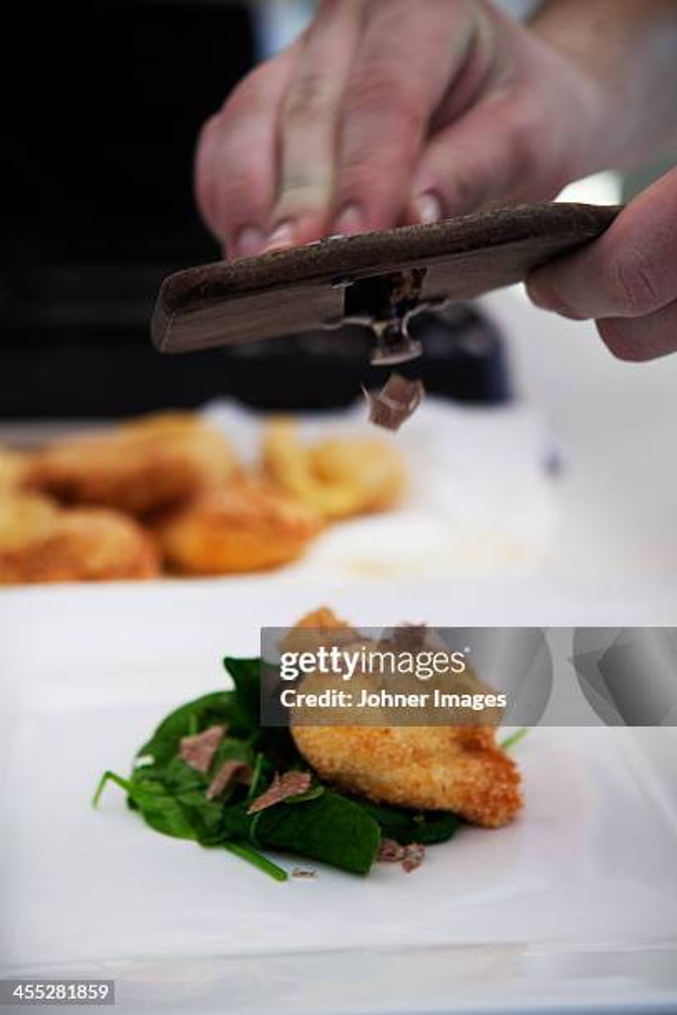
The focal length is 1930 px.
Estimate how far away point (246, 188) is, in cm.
68.5
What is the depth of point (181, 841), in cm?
60.9
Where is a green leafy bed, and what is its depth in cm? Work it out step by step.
Location: (263, 758)
Edge pixels: (140, 748), (442, 841)
Span in pixels = sqrt((442 - 140)^2 + (841 - 748)^2) = 316 px
Actual span ≈ 10.1 cm
Depth = focal length * actual span / span in pixels = 1930 * 10.1 / 316 = 61.7 cm
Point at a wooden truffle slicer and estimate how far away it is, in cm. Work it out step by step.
Location: (367, 279)
Edge pixels: (151, 325), (619, 209)
Span in pixels = sqrt((619 - 151)^2 + (325 - 209)^2) = 482 px
Actual span ≈ 13.6 cm
Depth = focal length * actual span / span in pixels = 1930 * 13.6 / 482 = 54.5 cm
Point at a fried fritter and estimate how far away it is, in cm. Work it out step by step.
Location: (409, 755)
Edge pixels: (284, 647), (515, 815)
Span in pixels = sqrt((515 - 284)^2 + (815 - 647)^2) = 286 px
Actual span ≈ 9.1 cm
Depth = focal length * actual span / span in pixels = 1930 * 9.1 / 286 = 61.4 cm
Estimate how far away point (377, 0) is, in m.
0.719
